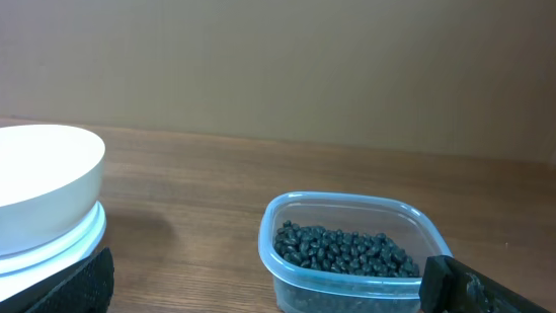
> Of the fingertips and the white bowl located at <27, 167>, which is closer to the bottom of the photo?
the fingertips
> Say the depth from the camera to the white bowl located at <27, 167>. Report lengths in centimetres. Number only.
36.5
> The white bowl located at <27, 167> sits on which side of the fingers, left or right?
left
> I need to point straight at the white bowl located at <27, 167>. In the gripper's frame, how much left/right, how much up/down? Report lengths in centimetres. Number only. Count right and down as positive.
(-27.7, 9.8)
